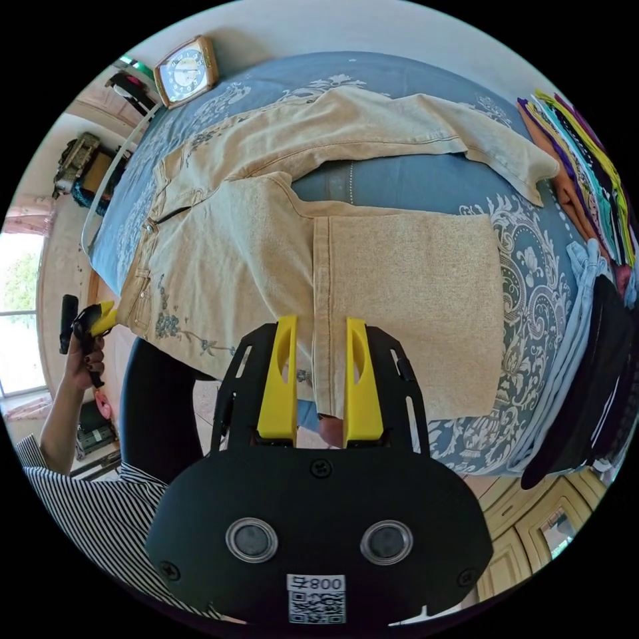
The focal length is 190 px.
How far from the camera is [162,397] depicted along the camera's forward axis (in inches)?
11.65

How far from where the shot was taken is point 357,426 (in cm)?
6.2

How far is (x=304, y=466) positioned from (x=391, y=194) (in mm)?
284

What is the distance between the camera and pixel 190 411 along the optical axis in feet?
1.192

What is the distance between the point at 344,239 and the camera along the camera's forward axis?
211mm

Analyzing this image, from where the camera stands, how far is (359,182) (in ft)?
0.694

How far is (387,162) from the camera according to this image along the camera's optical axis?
201 mm

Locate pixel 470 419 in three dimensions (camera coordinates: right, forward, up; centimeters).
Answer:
(20.4, 18.7, -12.8)

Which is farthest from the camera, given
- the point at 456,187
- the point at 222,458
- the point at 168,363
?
the point at 168,363

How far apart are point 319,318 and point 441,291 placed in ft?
0.491

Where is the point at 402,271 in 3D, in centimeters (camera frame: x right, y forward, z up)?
(9.5, 20.3, 6.3)

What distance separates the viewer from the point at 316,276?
209mm

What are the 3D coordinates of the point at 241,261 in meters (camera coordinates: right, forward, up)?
(-0.109, 0.233, 0.087)

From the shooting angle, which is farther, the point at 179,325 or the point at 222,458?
the point at 179,325

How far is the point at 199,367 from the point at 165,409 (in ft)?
0.603

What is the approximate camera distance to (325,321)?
0.208 m

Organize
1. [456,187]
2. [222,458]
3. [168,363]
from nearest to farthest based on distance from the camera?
[222,458] < [456,187] < [168,363]

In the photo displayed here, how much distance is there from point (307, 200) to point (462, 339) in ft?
0.896

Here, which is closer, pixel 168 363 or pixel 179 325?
pixel 179 325

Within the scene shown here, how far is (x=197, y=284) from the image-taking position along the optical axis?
23.8cm

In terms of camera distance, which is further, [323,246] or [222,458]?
[323,246]

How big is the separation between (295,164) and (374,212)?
0.136m

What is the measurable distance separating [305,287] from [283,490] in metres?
0.195
